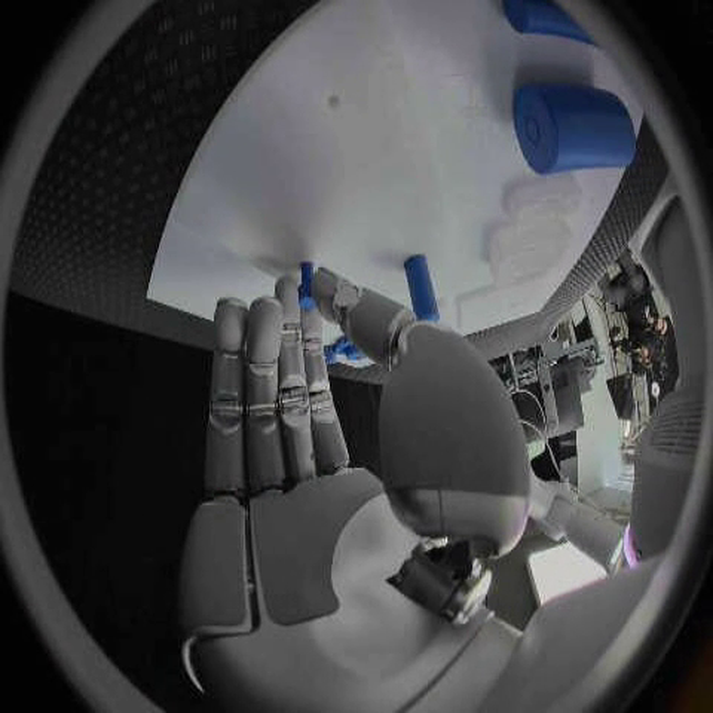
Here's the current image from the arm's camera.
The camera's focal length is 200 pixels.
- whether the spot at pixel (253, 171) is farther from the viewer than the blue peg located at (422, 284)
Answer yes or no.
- No
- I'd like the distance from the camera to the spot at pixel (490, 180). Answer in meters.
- 0.081 m
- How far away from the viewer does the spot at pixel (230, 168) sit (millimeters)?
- 64 mm
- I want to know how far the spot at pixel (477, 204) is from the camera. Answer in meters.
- 0.096 m
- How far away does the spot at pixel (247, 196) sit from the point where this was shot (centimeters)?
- 7.8 cm
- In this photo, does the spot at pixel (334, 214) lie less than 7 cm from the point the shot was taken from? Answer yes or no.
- No
